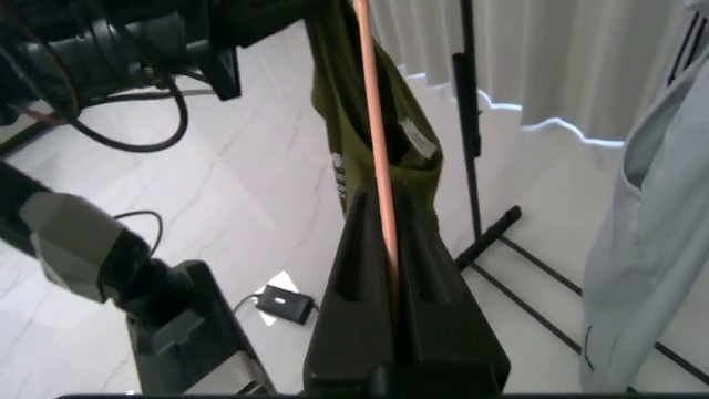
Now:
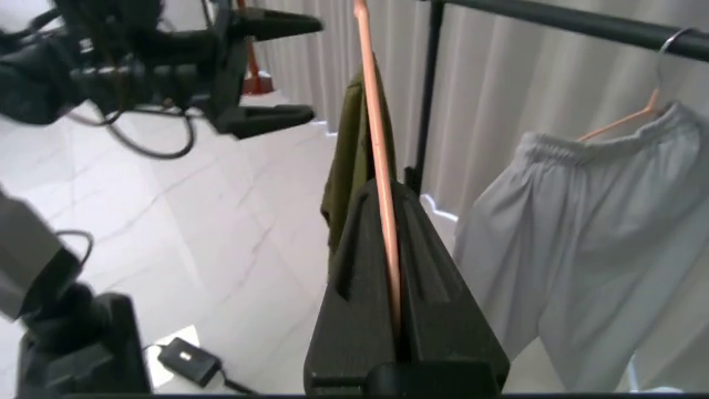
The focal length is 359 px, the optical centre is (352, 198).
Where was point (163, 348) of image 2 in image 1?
[258, 297]
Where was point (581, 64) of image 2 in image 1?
out of view
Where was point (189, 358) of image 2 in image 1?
[284, 301]
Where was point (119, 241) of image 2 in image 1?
[193, 211]
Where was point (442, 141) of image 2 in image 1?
[488, 17]
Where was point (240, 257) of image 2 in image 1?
[305, 199]
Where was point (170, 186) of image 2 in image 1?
[222, 149]
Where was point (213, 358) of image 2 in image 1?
[305, 298]
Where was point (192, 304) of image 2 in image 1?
[273, 252]
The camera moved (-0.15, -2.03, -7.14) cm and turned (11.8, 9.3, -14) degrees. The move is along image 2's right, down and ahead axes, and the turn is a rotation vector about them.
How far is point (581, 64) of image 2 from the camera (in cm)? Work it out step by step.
Match in image 1: out of view, so can't triangulate
Depth: about 101.7 cm
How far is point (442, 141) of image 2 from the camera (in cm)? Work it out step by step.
Match in image 1: (488, 17)
Lens distortion: small
Corrected for the turn = (488, 17) rotated by (-11.8, -9.3, 14) degrees = (445, 134)
Disparity in y = 134 - 141 = -7 px, too small to triangulate
Depth: about 162.8 cm
